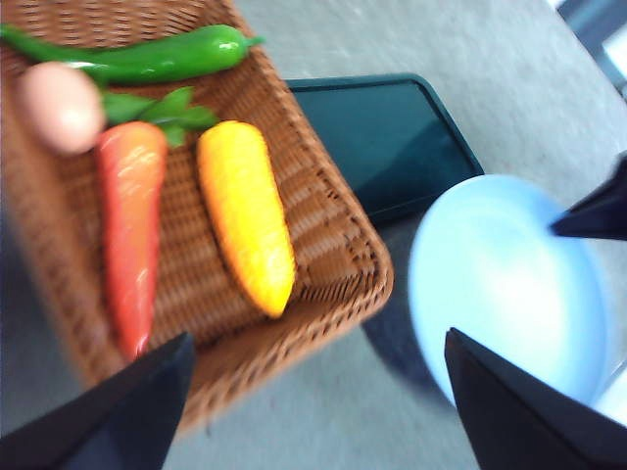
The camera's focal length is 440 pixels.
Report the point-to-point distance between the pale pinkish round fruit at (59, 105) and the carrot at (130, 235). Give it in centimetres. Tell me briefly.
Approximately 9.1 cm.

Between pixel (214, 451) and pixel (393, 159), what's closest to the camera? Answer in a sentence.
The nearer one is pixel (214, 451).

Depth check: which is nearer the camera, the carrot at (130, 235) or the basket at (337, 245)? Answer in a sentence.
The carrot is in front.

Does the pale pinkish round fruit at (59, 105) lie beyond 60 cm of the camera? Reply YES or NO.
NO

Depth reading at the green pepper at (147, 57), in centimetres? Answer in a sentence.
It's 32.3 cm away.

